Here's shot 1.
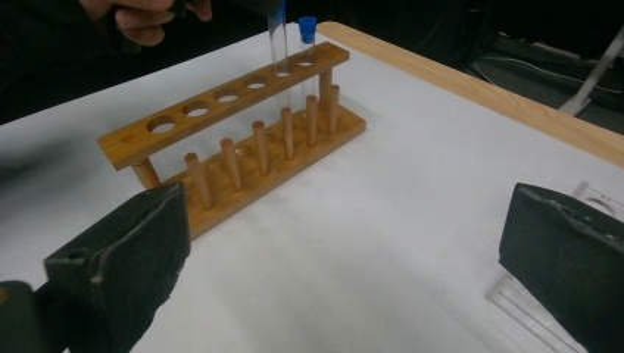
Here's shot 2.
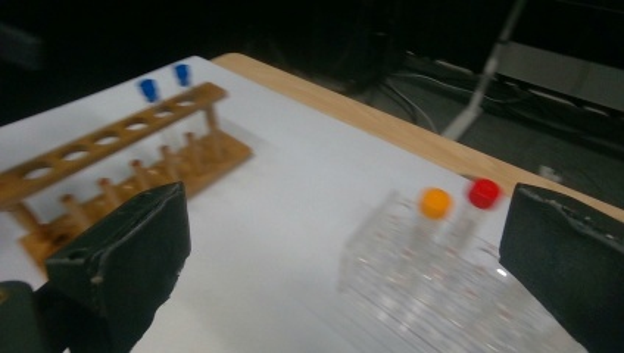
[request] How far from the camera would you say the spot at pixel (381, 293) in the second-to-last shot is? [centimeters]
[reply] 23.9
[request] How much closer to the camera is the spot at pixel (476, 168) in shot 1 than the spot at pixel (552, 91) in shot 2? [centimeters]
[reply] 142.4
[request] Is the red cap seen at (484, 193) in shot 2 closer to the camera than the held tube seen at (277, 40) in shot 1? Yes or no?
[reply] yes
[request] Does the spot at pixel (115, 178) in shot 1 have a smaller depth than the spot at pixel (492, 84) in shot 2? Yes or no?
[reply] yes
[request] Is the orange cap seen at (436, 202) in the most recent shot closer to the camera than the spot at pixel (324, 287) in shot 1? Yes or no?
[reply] yes
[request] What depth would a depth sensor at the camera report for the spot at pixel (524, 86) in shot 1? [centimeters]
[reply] 156.5
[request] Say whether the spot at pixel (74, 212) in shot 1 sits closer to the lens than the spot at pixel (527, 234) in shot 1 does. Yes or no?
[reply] no
